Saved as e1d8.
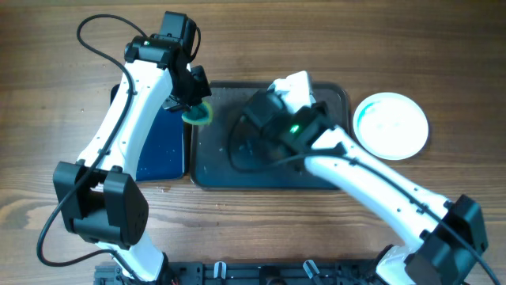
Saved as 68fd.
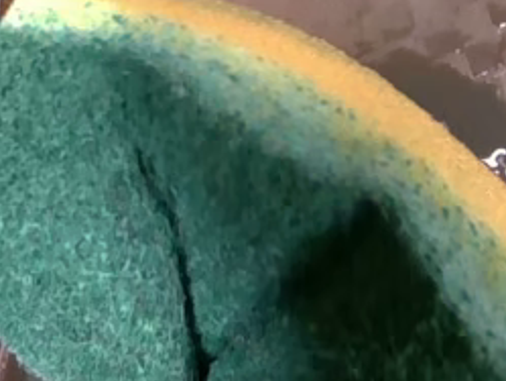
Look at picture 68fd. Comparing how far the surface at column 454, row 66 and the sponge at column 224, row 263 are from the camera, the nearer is the sponge at column 224, row 263.
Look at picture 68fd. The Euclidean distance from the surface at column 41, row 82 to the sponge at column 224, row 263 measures 2.9 cm.
